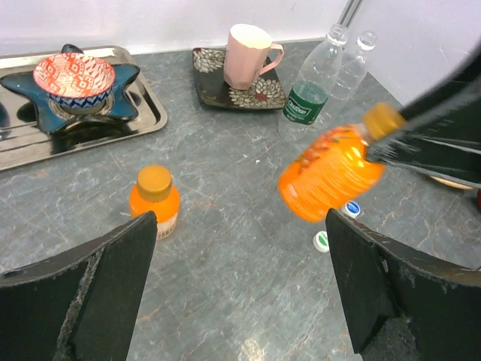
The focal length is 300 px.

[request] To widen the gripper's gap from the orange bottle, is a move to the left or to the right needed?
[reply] left
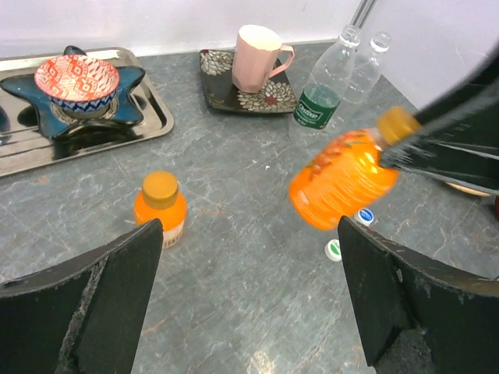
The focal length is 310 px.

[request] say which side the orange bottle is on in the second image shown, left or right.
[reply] right
